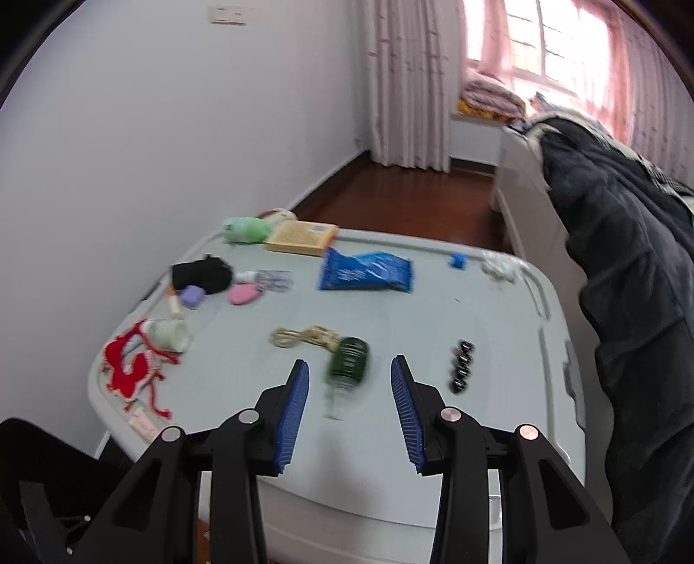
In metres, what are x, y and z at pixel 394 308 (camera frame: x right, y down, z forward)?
(0.054, 0.008, 0.323)

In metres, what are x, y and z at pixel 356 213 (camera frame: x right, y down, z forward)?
(0.036, -0.452, 1.317)

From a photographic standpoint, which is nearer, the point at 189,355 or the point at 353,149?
the point at 189,355

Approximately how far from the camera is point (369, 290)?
13.67 inches

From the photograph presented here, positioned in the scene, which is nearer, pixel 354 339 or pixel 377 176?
pixel 354 339

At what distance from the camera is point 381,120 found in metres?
1.557

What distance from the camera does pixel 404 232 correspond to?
1166 mm

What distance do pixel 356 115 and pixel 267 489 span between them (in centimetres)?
208.7

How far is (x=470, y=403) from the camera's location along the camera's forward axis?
0.227 meters

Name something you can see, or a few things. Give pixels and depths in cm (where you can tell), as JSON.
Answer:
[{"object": "tan cord", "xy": [303, 338]}, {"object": "green bottle", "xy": [348, 358], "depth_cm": 25.8}]

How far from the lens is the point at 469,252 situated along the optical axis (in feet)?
1.237

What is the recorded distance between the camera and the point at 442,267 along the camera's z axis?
0.366 meters

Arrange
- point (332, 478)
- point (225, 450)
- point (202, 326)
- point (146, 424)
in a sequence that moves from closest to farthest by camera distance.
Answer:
point (225, 450), point (332, 478), point (146, 424), point (202, 326)

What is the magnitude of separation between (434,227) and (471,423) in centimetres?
123.3

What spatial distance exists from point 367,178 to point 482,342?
64.43 inches

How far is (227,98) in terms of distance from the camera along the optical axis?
0.607 m

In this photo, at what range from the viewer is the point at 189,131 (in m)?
0.539

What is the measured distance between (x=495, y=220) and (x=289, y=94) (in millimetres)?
1174
